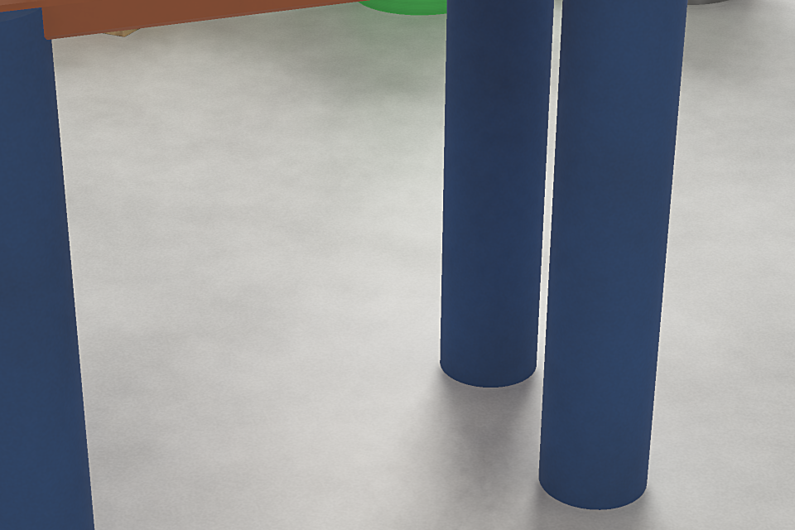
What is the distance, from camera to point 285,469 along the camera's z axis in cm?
45.5

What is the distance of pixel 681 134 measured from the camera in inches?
25.96

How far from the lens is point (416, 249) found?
22.48 inches

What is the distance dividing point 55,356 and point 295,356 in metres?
0.15

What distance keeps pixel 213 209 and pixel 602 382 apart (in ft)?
0.70

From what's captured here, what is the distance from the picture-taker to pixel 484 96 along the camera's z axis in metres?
0.45

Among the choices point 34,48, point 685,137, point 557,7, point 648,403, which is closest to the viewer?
point 34,48

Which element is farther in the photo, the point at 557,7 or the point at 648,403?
the point at 557,7

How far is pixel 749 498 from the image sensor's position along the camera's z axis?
1.460 feet

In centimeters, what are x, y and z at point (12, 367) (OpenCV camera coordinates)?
(-7.9, 2.1, 35.9)

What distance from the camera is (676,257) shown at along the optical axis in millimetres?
567

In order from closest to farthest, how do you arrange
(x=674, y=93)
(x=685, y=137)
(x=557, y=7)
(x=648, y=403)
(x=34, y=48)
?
1. (x=34, y=48)
2. (x=674, y=93)
3. (x=648, y=403)
4. (x=685, y=137)
5. (x=557, y=7)

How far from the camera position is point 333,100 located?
0.69 meters

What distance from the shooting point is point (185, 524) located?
434mm

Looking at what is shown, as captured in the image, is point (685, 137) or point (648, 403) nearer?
point (648, 403)

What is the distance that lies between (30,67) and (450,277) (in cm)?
17.6

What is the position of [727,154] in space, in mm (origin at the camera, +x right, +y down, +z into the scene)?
(121, -41, 643)

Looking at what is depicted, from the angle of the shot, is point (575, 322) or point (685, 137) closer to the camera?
point (575, 322)

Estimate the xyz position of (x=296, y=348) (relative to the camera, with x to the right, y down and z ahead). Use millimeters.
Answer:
(-30, 24, 513)

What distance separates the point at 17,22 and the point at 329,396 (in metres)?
0.19

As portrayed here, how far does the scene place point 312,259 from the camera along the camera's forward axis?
564 millimetres

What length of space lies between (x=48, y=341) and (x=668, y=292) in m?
0.24
